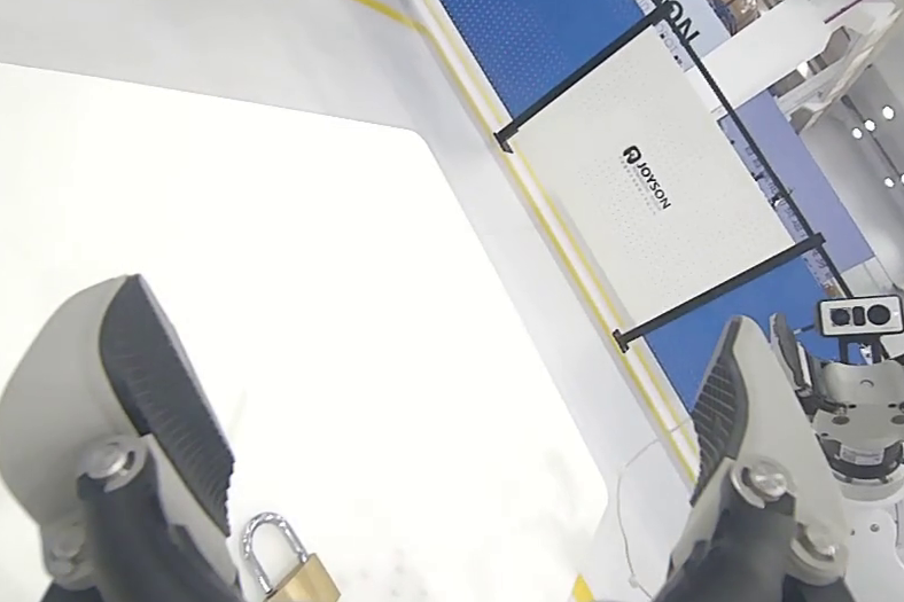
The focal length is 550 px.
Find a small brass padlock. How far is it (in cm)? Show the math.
Pixel: (306, 585)
Opposite edges: (259, 584), (308, 553)
Apparent span = √((308 - 259)² + (584 - 553)²) = 58 px
Physical span ≈ 3.5 cm
Distance from the camera = focal length · physical span / apparent span = 550 · 3.5 / 58 = 33.2 cm
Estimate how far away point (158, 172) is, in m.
0.400
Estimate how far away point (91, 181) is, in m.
0.352
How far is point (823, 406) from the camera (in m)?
0.416
